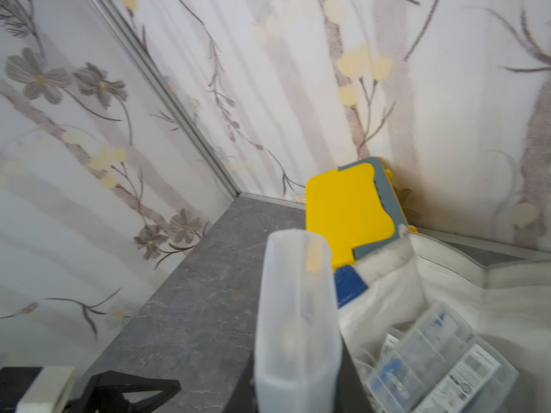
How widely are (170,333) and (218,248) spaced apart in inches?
9.45

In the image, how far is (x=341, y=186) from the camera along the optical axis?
450 mm

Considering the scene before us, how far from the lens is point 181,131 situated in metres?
0.797

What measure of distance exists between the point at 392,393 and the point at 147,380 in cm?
27.0

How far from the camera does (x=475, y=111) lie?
32.2cm

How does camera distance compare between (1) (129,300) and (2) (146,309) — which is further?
(1) (129,300)

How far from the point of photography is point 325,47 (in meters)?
0.390

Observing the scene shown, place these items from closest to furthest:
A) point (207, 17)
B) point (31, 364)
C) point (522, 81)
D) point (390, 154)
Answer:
point (522, 81), point (390, 154), point (207, 17), point (31, 364)

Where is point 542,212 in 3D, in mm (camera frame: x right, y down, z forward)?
(426, 9, 353)

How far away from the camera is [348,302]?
0.245m

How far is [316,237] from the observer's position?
0.086m

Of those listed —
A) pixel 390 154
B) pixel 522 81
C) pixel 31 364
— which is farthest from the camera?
pixel 31 364

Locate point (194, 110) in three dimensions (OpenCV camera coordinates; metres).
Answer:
(-0.237, -0.270, 0.746)

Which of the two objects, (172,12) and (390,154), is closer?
(390,154)

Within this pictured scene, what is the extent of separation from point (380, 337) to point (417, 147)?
0.299 m

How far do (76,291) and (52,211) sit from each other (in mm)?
209

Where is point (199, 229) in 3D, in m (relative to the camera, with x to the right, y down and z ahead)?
(-0.267, 0.075, 0.896)

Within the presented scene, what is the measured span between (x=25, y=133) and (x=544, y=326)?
90.8 centimetres

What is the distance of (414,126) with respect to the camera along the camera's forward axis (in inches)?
15.25

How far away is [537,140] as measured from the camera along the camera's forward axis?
299mm

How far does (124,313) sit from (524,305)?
916mm

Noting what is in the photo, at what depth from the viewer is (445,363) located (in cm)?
24.2

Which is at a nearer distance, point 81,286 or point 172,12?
point 172,12
